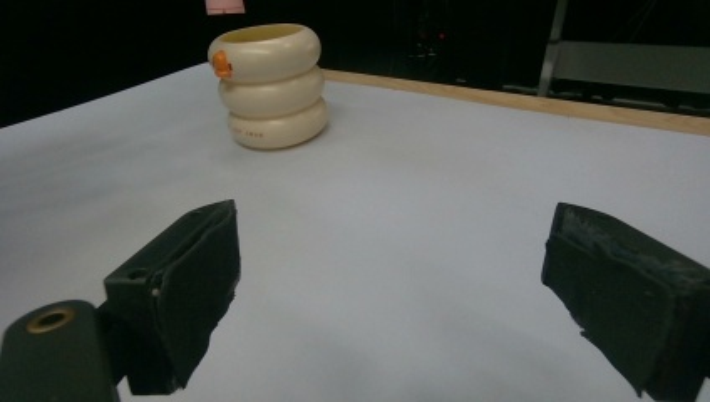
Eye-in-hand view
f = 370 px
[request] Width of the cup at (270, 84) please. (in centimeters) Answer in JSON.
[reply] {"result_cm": 9.7}
